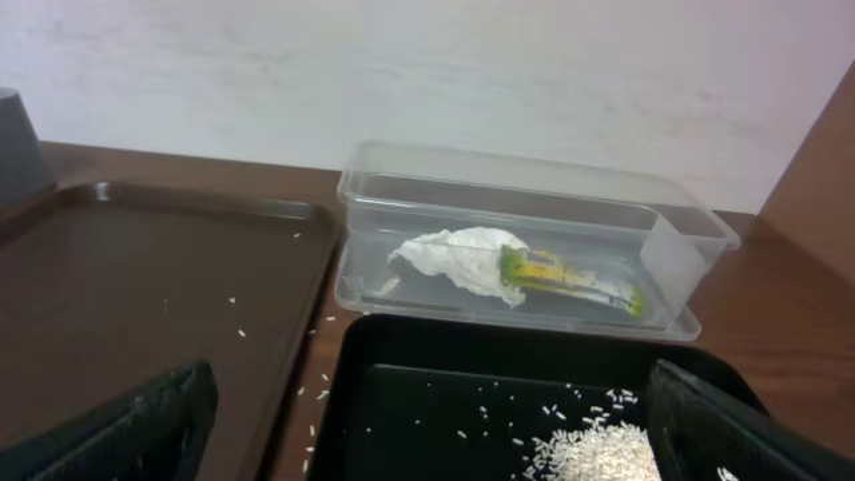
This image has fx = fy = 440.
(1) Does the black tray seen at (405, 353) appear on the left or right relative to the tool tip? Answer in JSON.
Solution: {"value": "left"}
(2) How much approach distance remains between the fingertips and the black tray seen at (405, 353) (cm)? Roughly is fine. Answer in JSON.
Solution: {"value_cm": 17}
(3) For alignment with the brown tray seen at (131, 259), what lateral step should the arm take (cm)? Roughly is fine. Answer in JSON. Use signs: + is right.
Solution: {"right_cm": -26}
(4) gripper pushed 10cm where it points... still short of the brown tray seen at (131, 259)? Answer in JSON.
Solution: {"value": true}
